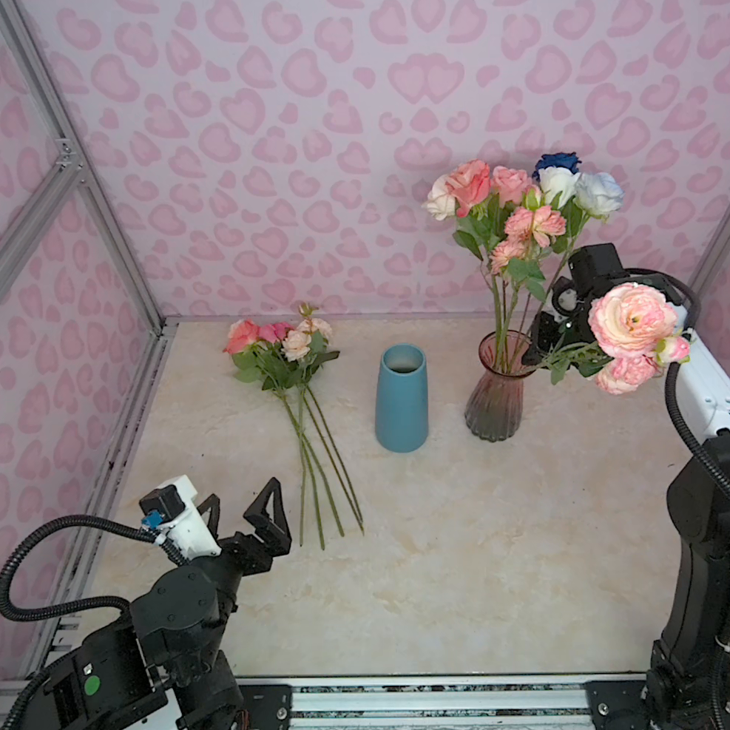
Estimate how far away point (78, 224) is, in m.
0.99
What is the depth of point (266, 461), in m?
1.00
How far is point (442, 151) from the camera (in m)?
0.98
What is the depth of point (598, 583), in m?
0.86
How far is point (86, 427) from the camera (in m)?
1.02
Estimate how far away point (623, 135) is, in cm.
95.5
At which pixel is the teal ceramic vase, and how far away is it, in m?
(401, 404), 0.933 m
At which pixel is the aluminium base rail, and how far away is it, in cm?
(276, 728), 73.7 cm
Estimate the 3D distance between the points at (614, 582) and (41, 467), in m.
0.93
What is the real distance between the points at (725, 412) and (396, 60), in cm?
70.0
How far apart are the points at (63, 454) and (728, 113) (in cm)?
126.5
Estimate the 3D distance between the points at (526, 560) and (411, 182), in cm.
68.9
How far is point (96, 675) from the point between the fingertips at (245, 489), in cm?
24.2
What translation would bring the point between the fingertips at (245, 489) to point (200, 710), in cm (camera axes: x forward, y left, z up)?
-5.2, 3.7, -24.2
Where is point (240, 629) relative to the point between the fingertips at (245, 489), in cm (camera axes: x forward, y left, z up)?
14.1, 4.4, -24.2
